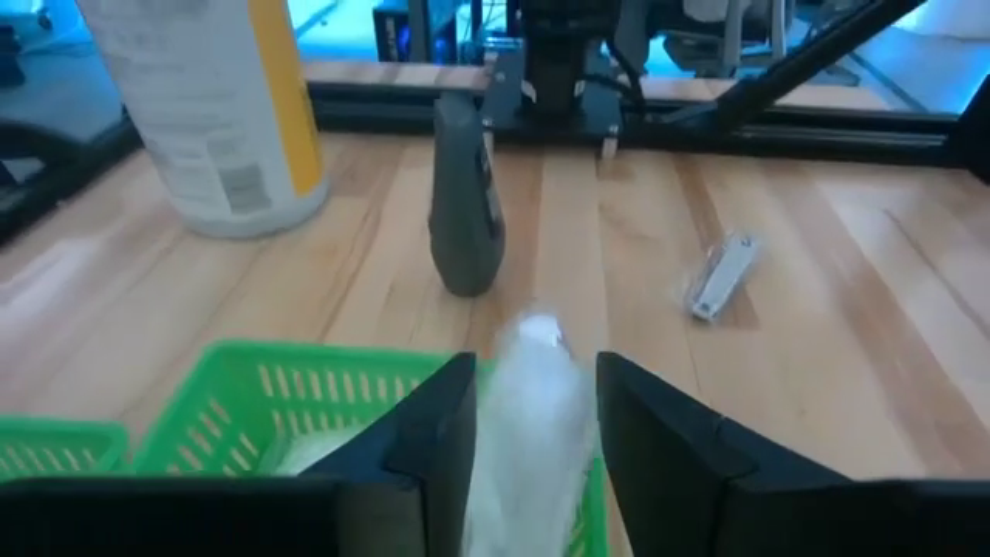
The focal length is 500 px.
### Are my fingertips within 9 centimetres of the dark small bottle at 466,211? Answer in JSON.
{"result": false}

